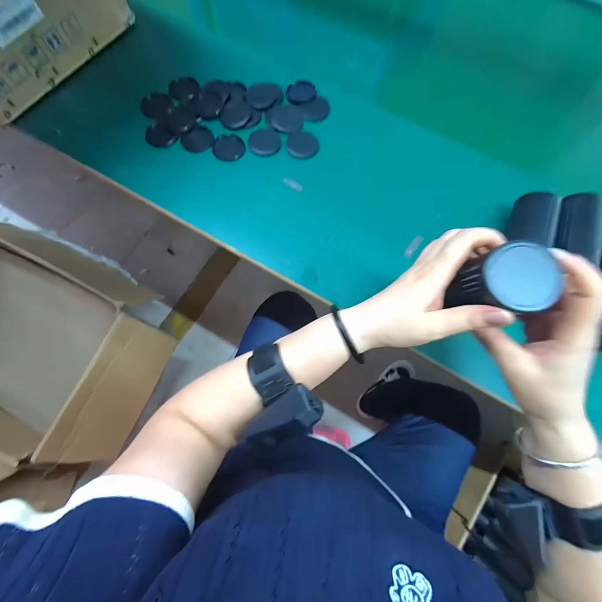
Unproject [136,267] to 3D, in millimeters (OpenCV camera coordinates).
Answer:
(-665, -135, 1188)

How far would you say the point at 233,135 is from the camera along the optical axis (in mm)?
480

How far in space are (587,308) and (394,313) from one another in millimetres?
131

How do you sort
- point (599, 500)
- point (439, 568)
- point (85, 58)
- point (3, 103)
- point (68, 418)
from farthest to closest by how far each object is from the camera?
point (68, 418) > point (85, 58) > point (3, 103) > point (599, 500) > point (439, 568)

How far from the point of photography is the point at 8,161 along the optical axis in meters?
1.356

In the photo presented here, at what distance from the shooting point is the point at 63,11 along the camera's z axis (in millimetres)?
462

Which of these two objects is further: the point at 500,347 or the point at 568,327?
the point at 500,347

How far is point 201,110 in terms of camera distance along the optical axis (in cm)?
48.4

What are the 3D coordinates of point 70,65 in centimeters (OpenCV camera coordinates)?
(-39.5, -40.4, 50.6)

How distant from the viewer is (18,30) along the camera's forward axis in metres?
0.431

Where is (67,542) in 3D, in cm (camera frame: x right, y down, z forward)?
(-12.5, 12.9, 15.7)

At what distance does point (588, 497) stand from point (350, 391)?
2.522ft

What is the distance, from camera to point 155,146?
46.4 cm

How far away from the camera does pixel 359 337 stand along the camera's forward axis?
0.257 meters

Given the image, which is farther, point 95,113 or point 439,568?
point 95,113

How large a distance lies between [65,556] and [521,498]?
33.2cm

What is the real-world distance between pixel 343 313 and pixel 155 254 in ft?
3.876

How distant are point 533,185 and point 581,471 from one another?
5.341 feet

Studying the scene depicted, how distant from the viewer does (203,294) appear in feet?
3.906

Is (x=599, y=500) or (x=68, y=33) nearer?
(x=599, y=500)

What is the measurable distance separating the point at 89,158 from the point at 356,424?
3.185 feet

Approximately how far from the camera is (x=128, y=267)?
117.5 cm

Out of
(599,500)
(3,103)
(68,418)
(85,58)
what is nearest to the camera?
(599,500)
